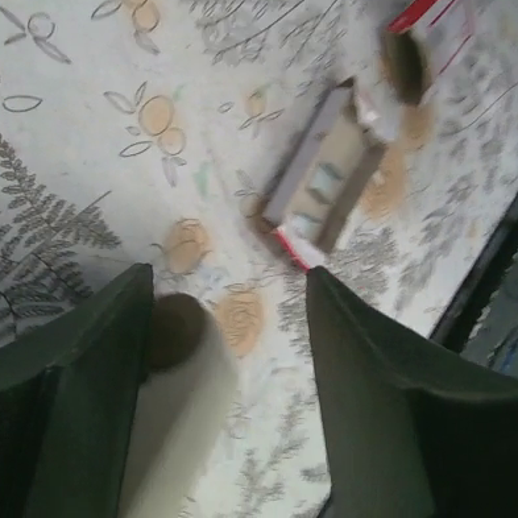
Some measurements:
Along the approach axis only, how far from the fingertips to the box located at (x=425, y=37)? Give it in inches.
4.9
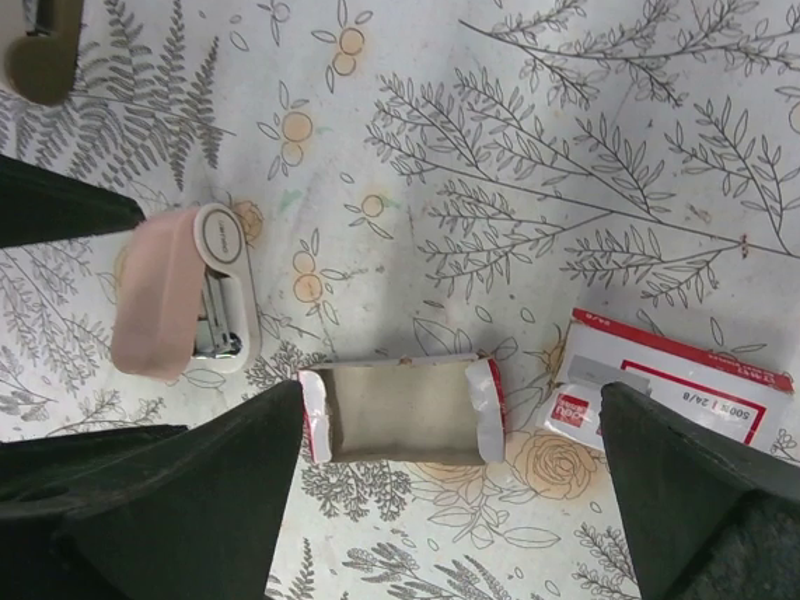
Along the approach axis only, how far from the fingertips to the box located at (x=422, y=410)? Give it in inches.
1.1
